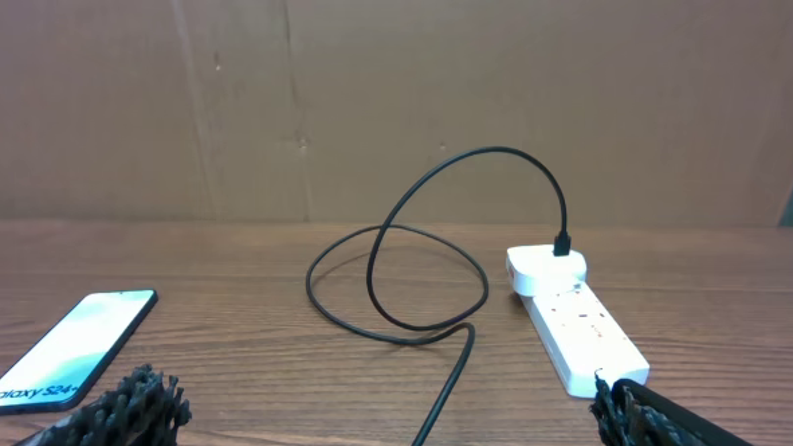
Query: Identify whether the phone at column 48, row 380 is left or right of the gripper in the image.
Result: left
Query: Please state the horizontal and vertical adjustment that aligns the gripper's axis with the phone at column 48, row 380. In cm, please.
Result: 28.1 to the left and 17.6 down
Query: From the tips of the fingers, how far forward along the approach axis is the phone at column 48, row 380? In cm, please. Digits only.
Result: 19.5
